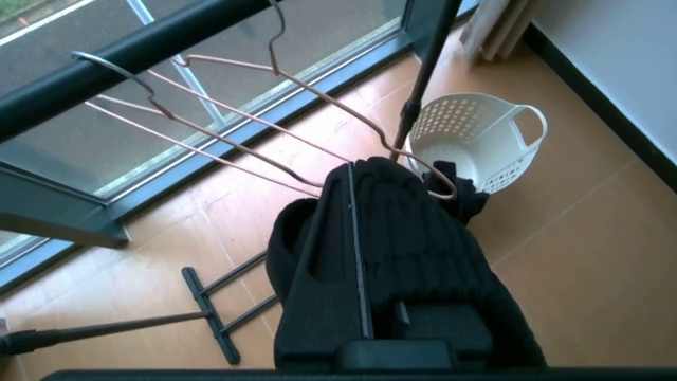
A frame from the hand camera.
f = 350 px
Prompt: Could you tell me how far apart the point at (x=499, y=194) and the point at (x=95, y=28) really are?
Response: 1.41 m

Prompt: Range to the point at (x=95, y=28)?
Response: 0.80 m

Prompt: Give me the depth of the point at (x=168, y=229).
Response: 1.37 m

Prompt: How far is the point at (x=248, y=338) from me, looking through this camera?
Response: 1.26 m

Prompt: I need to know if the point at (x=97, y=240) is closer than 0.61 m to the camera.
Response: No

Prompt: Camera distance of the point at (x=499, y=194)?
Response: 1.39 m

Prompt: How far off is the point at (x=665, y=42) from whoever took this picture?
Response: 1.14 m

